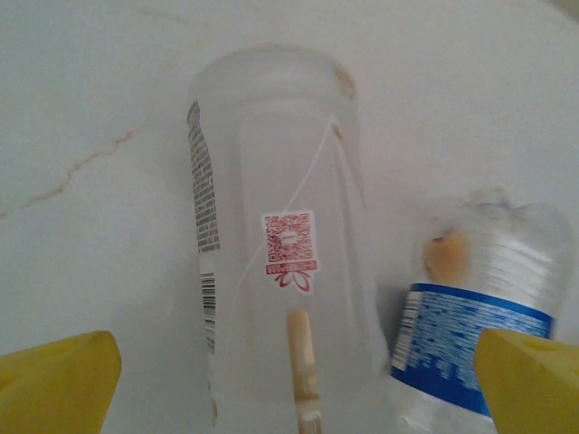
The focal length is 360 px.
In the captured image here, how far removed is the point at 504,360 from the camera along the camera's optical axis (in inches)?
3.20

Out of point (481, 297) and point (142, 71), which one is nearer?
point (481, 297)

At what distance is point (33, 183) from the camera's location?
148 mm

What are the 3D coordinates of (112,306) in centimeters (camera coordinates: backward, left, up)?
(-14.9, 7.5, -3.8)

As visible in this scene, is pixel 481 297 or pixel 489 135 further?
pixel 489 135

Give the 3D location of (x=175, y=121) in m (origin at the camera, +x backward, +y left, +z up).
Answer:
(-0.167, 0.054, 0.045)

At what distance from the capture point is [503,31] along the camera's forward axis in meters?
0.229

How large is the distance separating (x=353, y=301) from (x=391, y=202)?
9.2 centimetres

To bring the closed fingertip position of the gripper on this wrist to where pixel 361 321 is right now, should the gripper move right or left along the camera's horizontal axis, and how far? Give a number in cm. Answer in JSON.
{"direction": "right", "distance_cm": 2.1}

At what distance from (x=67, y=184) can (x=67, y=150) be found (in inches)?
0.60

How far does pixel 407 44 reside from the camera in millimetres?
208

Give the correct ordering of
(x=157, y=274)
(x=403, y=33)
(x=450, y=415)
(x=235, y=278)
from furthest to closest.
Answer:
(x=403, y=33), (x=157, y=274), (x=450, y=415), (x=235, y=278)

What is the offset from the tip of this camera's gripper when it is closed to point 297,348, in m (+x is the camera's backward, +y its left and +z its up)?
(-0.009, 0.000, -0.003)

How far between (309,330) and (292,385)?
16 millimetres

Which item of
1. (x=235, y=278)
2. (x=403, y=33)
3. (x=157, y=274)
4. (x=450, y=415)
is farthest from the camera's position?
(x=403, y=33)

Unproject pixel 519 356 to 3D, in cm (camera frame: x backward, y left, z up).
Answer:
(-7.6, -5.0, -3.0)

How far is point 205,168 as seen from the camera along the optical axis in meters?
0.115

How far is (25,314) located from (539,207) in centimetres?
27.0

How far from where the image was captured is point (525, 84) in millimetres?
226

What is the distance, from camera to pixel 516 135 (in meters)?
0.217

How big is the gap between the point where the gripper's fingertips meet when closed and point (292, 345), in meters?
0.009

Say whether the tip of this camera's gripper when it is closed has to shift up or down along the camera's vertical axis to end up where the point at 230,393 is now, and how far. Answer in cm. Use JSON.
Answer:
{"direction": "down", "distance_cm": 2.0}

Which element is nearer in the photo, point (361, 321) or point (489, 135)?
point (361, 321)

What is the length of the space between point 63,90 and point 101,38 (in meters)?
0.031

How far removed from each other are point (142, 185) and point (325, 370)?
4.39 inches

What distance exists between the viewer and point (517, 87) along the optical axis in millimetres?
224

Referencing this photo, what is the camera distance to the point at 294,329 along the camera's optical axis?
0.103 m
